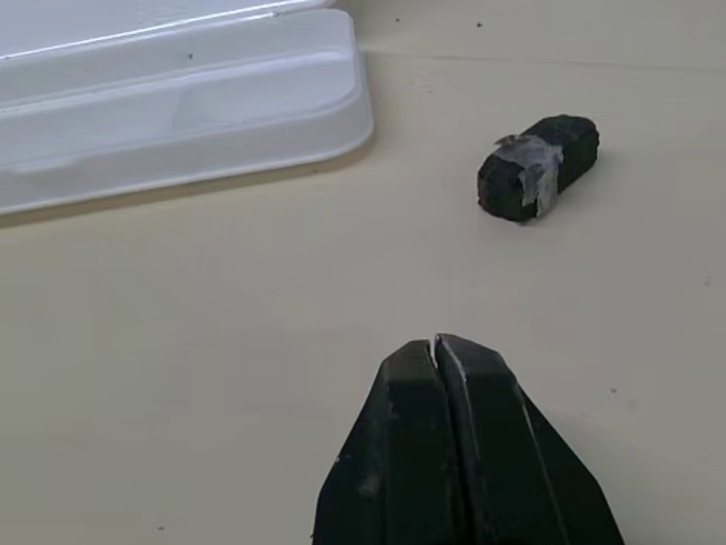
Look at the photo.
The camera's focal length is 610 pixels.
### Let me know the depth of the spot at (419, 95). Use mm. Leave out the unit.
223

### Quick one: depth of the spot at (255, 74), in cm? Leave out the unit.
24.2

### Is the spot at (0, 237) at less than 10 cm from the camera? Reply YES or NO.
NO.

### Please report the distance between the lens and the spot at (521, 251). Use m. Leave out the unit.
0.155

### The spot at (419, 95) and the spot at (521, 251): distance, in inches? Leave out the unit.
3.6

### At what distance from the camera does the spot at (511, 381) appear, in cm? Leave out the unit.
7.5

